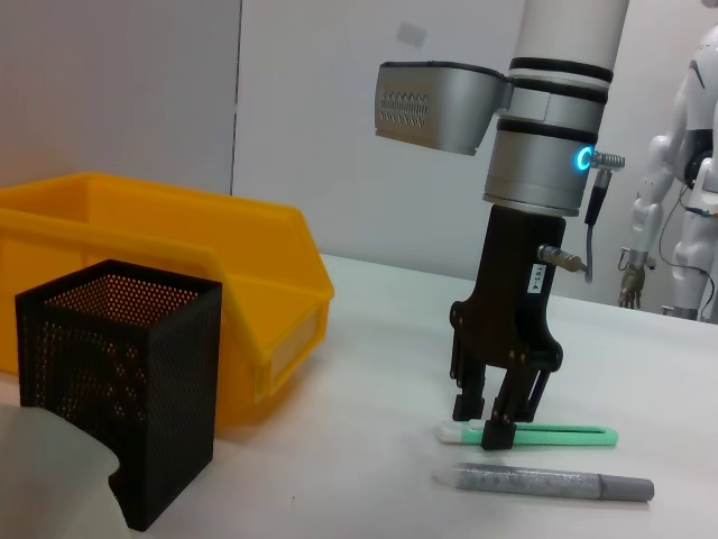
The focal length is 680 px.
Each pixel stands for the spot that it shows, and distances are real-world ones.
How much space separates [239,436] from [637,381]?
347 mm

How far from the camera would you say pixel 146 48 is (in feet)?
2.034

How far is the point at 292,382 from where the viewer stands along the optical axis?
20.04 inches

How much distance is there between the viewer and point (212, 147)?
2.571 feet

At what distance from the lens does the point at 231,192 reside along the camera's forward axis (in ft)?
2.791

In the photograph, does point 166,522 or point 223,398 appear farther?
point 223,398

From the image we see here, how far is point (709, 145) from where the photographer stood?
191.3 cm

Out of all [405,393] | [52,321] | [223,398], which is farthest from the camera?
[405,393]

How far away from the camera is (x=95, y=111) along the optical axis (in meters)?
0.567

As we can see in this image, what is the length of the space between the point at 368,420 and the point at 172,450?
0.157 meters

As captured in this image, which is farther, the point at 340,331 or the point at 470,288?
the point at 470,288

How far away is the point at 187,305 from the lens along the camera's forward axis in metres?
0.333

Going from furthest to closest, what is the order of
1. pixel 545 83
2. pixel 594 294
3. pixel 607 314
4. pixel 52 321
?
1. pixel 594 294
2. pixel 607 314
3. pixel 545 83
4. pixel 52 321

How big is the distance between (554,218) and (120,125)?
1.292ft

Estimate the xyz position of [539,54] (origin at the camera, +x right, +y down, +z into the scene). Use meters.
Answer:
(0.098, -0.114, 0.360)

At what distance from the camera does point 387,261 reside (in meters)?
0.849

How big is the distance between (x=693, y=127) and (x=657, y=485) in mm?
1835

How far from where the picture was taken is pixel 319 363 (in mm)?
547

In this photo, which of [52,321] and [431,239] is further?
[431,239]

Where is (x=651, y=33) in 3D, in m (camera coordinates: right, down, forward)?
(1.033, -0.825, 2.376)

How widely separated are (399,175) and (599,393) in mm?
367

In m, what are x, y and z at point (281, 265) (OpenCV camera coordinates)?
(-0.054, -0.005, 0.522)

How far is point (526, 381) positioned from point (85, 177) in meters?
0.372
